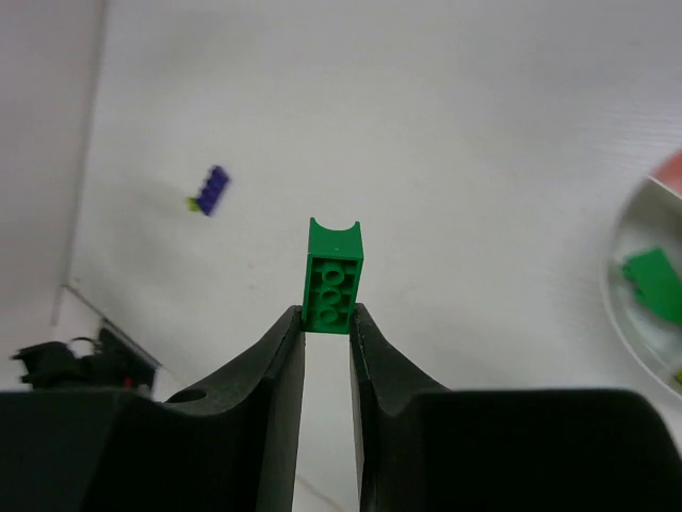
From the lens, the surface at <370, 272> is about 423 millimetres away.
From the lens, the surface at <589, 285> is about 308 millimetres away.
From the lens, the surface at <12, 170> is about 743 millimetres away.
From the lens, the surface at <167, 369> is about 640 millimetres away.
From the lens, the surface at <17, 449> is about 31 millimetres away.
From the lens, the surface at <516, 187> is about 340 millimetres away.
